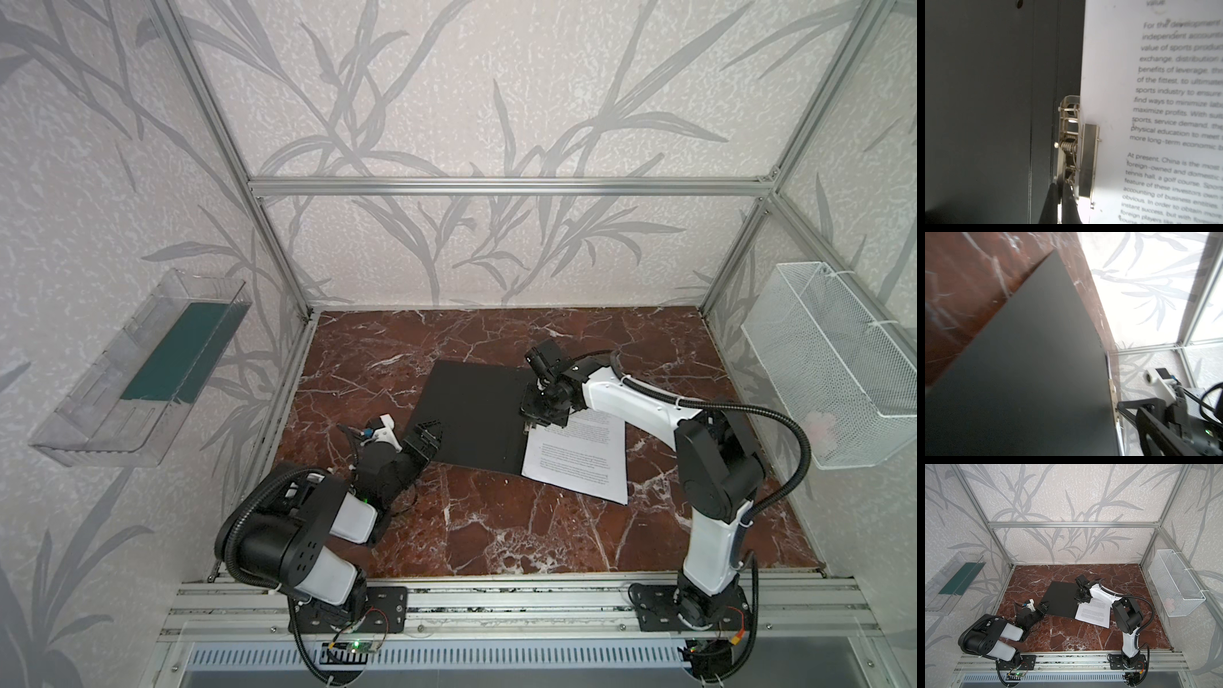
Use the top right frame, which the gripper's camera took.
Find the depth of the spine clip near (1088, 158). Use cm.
9.4 cm
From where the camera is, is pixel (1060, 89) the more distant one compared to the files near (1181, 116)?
Yep
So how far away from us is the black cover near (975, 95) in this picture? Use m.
0.143 m
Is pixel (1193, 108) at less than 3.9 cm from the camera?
Nope
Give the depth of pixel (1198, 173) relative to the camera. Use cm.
8.8 cm
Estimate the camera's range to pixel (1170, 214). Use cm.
9.5 cm
